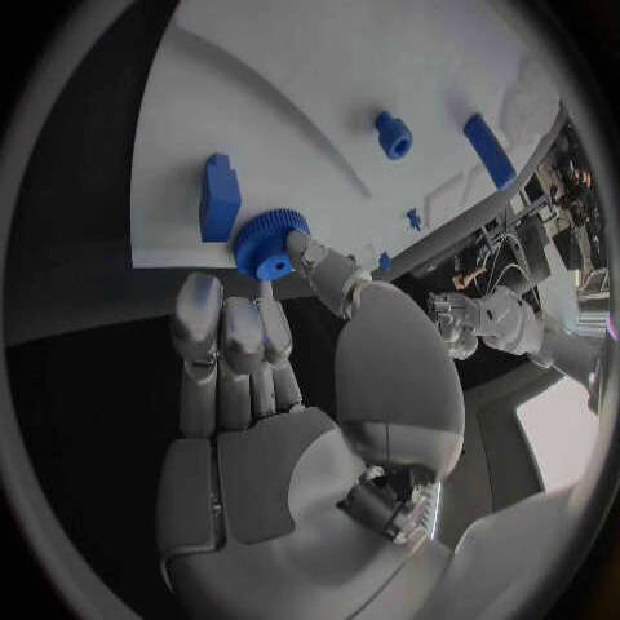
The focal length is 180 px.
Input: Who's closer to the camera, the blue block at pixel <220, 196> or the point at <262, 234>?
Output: blue block at pixel <220, 196>
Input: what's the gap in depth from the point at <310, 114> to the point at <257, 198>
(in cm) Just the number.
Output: 4.3
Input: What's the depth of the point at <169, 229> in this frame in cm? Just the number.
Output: 8.1
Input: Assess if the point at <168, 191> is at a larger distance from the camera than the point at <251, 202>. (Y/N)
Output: N
